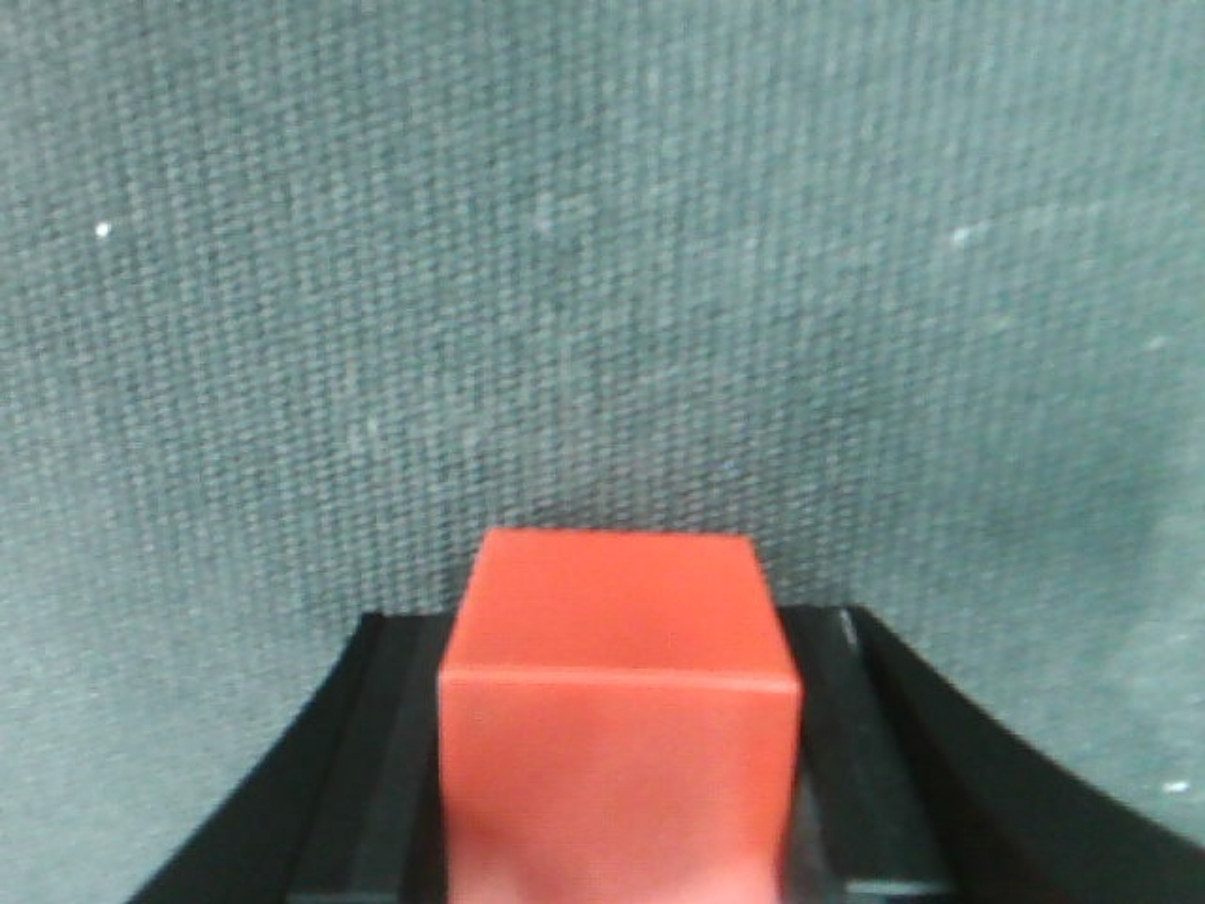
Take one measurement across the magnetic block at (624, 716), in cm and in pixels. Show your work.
Actual span ≈ 3.4 cm
Endpoints: (439, 716), (799, 716)
Apparent span = 799 − 439 = 360 px
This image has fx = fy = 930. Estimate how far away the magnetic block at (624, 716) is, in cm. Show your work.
Depth = focal length × actual span ÷ apparent span = 930 × 3.4 ÷ 360 = 8.8 cm
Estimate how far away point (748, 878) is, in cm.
9.4
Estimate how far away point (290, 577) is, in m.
0.120
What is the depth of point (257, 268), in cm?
10.7
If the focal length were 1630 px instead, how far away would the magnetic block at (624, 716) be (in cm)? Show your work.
Depth = focal length × actual span ÷ apparent span = 1630 × 3.4 ÷ 360 = 15.4 cm
